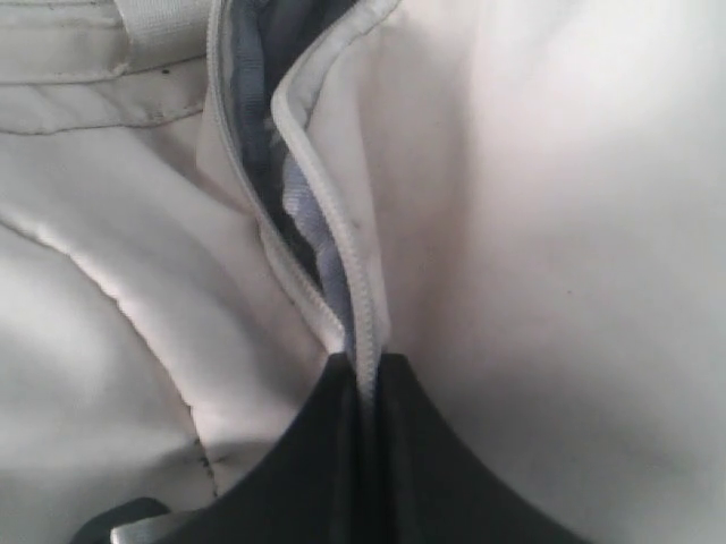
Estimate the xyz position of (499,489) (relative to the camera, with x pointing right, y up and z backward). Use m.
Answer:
(0.018, -0.031, -0.071)

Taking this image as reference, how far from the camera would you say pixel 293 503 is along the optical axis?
0.217 feet

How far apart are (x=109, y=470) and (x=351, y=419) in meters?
0.07

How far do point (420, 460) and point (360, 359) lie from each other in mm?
35

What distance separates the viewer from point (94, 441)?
12.5cm

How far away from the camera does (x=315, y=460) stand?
77 millimetres

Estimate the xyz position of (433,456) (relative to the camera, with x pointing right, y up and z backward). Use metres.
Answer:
(0.010, -0.029, -0.079)

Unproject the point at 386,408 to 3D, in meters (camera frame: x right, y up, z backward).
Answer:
(0.004, -0.027, -0.093)

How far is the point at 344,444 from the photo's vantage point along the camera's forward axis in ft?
0.27

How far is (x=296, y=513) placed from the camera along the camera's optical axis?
64 millimetres

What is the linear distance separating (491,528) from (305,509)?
0.83 inches

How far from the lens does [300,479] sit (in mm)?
72

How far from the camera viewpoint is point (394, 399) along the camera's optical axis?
3.72 inches

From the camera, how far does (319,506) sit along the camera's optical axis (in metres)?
0.07

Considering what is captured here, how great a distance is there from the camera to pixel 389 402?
0.09m
